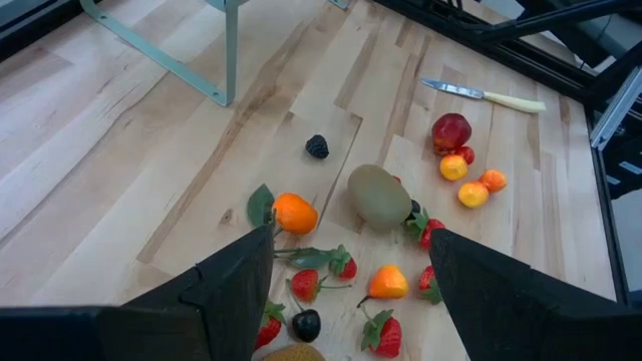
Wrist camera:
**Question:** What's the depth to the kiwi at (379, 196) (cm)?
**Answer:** 31.9

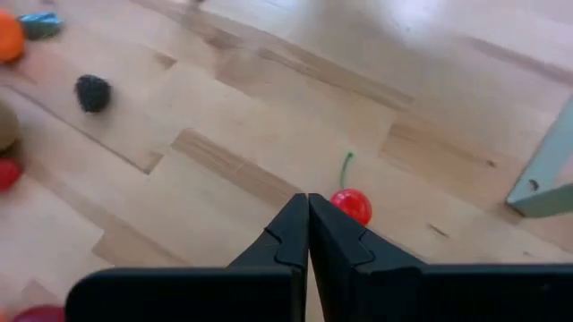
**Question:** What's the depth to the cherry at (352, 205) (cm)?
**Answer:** 16.7

